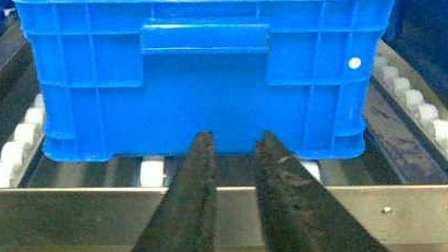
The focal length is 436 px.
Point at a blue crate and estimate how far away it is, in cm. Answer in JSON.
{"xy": [205, 38], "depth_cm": 34.0}
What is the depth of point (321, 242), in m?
0.064
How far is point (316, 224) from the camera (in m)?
0.068
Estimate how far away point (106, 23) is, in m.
0.348
